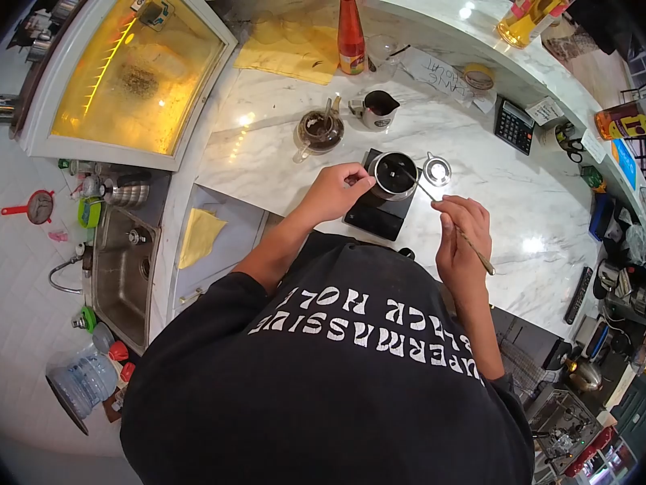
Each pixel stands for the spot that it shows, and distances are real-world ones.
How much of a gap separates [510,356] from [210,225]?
4.215 feet

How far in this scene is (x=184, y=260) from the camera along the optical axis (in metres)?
0.695

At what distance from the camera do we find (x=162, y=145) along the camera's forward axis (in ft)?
1.641

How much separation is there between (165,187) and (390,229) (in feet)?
2.068

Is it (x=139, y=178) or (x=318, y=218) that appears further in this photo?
(x=139, y=178)

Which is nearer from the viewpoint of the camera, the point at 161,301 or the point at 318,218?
the point at 318,218

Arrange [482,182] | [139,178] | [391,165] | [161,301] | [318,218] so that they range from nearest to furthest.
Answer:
[318,218] → [391,165] → [482,182] → [139,178] → [161,301]

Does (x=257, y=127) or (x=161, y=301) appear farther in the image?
(x=161, y=301)

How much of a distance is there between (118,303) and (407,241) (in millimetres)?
1245

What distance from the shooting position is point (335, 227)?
59.1 centimetres

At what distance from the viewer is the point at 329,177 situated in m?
0.386

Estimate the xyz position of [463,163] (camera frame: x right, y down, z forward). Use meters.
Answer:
(0.353, -0.201, 0.533)

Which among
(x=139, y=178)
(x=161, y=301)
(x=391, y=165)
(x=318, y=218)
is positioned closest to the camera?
(x=318, y=218)

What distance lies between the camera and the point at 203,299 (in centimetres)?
31.3

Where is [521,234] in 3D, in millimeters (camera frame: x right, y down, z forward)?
(559, -30, 536)

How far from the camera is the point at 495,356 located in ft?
0.958

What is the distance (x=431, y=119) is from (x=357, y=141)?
0.203 meters

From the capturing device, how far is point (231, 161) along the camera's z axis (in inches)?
23.52

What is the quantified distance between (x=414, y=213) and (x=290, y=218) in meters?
0.321

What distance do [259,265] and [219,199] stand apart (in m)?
0.518

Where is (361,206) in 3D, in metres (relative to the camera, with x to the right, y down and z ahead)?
(0.087, -0.082, 0.557)

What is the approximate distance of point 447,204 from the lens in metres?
0.276

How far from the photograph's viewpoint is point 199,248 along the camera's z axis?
731mm
